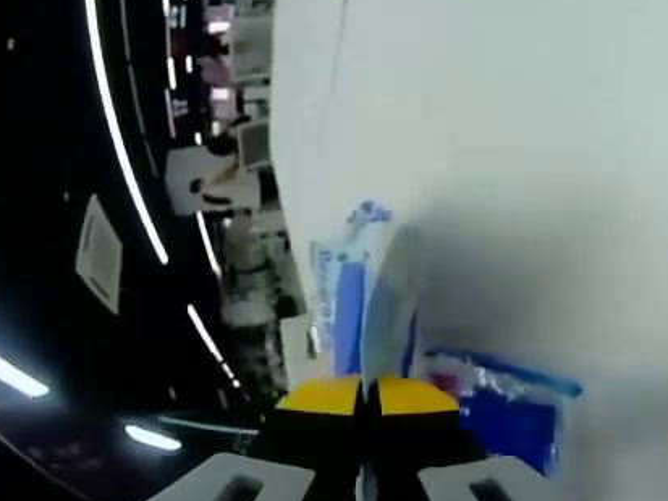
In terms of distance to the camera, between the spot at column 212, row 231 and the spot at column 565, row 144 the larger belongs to the spot at column 212, row 231.
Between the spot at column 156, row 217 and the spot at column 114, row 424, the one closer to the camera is the spot at column 114, row 424.
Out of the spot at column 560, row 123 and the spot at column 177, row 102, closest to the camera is the spot at column 560, row 123.
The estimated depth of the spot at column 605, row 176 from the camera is 0.3 ft.
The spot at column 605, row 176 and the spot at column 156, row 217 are 17.0 ft apart.
